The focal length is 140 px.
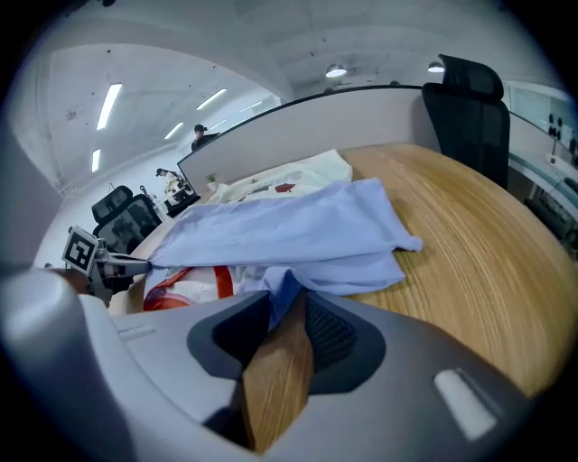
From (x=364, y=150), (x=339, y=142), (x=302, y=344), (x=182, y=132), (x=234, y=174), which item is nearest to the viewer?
(x=302, y=344)

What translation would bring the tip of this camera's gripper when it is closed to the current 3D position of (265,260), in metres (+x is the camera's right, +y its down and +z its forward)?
(-0.018, -0.018, 0.029)

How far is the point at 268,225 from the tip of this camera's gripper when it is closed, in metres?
0.102

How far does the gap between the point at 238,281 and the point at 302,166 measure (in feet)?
1.358

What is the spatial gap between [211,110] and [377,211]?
5.983m

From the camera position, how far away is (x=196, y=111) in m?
3.443

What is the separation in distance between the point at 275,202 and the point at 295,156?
1.495ft

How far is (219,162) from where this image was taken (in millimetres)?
664

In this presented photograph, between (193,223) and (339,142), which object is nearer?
(193,223)

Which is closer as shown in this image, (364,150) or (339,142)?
(364,150)

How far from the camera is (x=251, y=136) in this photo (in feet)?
1.833

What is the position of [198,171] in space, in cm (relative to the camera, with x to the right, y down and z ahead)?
(-55.6, -33.1, 71.7)

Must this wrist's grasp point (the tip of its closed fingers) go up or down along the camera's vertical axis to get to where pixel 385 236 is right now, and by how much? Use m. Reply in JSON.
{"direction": "up", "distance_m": 0.043}

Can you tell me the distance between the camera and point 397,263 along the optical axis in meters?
0.106

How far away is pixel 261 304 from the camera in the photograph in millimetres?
85

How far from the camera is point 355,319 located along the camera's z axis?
0.185ft

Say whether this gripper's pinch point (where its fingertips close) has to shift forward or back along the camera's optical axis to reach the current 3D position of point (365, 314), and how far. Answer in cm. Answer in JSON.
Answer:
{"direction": "back", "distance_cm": 4.7}

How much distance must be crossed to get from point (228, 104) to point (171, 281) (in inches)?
222.00

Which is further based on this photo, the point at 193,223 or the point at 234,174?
the point at 234,174

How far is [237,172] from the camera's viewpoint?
690 mm

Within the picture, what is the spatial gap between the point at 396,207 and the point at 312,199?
12.3cm

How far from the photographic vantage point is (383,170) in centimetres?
26.6

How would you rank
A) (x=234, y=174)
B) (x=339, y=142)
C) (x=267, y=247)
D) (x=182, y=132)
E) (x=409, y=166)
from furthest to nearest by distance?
(x=182, y=132), (x=234, y=174), (x=339, y=142), (x=409, y=166), (x=267, y=247)

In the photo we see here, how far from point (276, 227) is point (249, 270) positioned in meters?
0.065

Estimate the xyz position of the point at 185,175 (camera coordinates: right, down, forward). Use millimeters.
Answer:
(-681, -332, 746)

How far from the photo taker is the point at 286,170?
0.454 metres

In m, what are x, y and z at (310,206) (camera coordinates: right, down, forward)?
(0.029, -0.028, 0.188)
